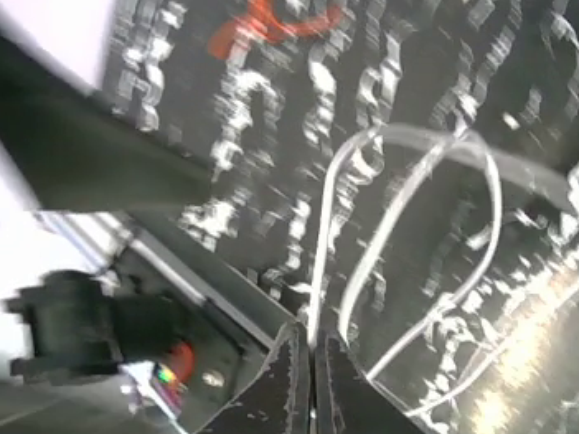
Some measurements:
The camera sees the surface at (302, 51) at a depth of 0.504 metres.
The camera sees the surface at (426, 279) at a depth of 0.418 metres.
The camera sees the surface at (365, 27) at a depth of 0.462 metres.
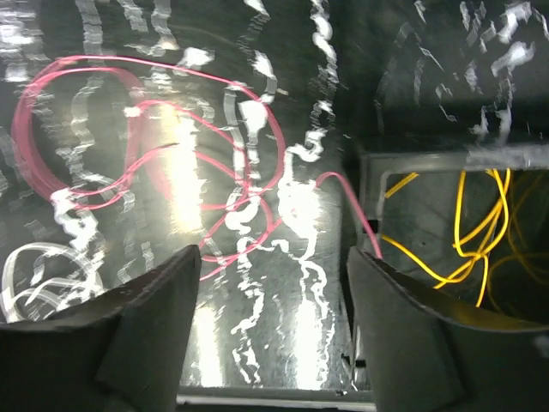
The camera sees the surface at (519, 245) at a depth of 0.235 metres.
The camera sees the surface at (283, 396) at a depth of 0.328 metres.
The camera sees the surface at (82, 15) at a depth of 0.199 metres.
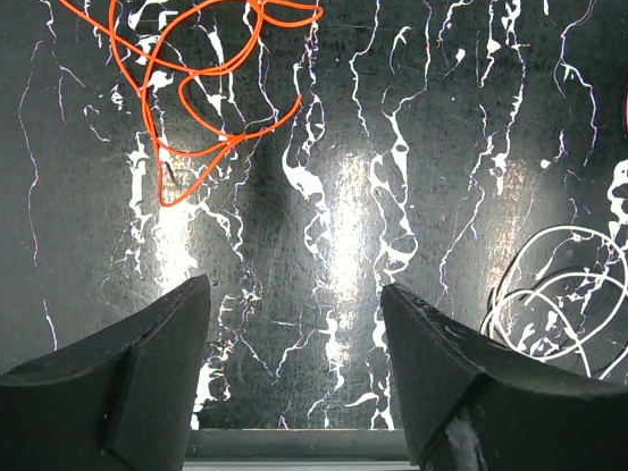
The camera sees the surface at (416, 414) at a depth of 0.113 metres.
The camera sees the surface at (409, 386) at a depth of 0.120 metres.
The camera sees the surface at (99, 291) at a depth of 0.274 metres.
